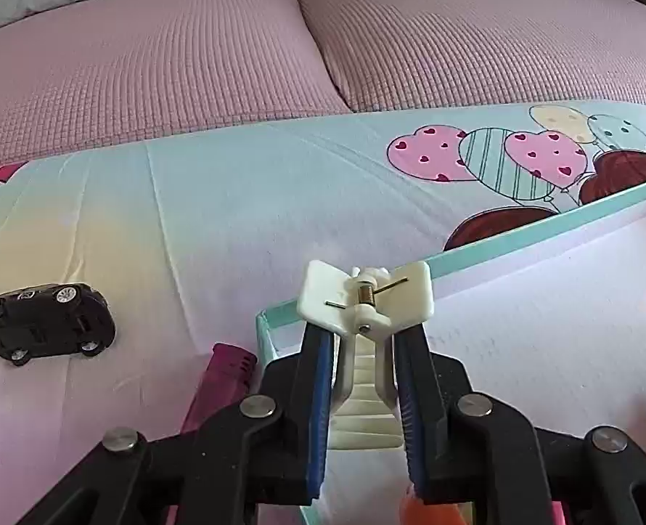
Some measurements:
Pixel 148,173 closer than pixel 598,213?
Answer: No
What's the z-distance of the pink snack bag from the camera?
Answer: I can't answer that: there isn't a pink snack bag in the photo.
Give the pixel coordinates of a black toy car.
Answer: 45,322
